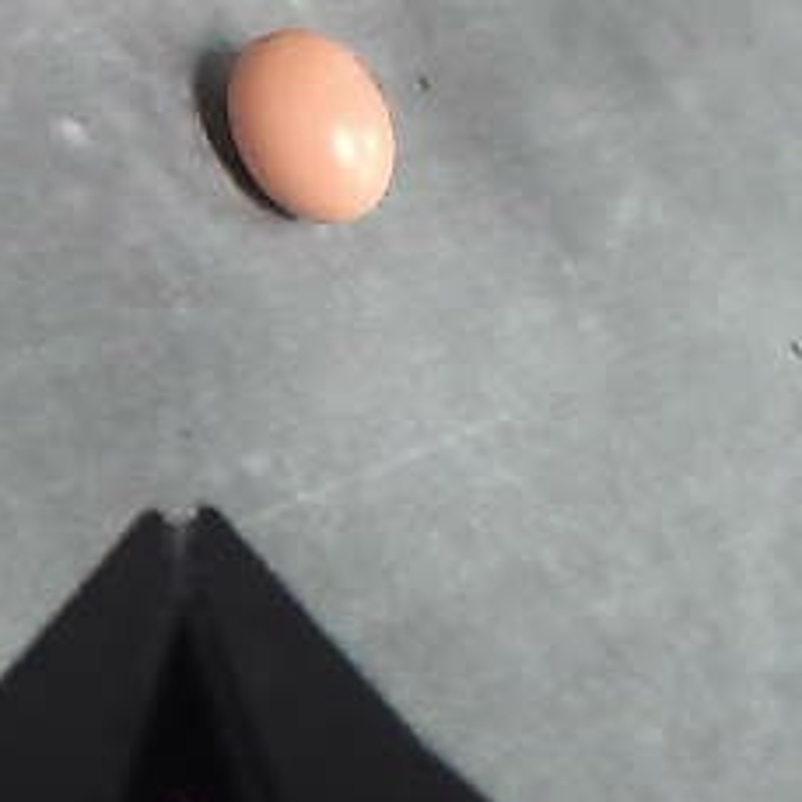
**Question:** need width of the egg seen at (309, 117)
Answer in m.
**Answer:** 0.045m.

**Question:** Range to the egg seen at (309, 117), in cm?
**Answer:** 44.8cm.

